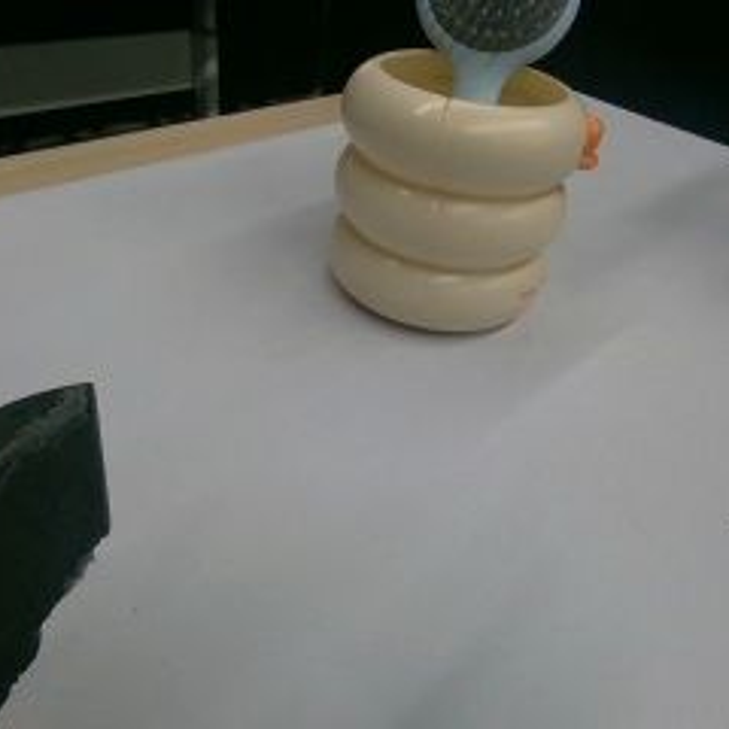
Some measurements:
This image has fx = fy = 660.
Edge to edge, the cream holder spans 97 millimetres.
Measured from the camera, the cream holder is 245 millimetres away.
